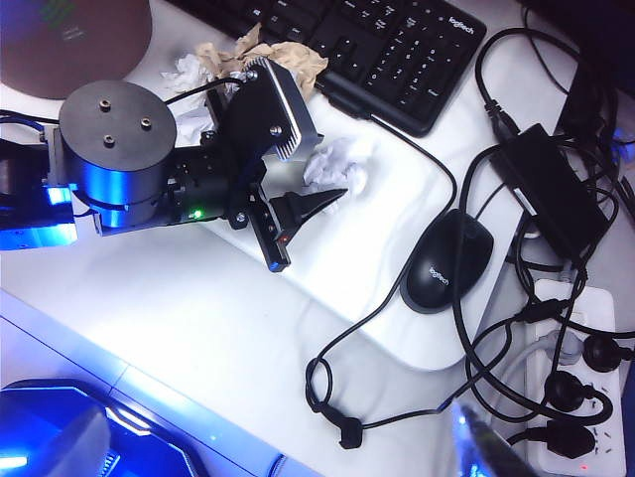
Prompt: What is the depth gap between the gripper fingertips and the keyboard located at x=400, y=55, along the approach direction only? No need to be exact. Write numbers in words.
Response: Forty-four centimetres.

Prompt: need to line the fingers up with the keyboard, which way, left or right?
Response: Right.

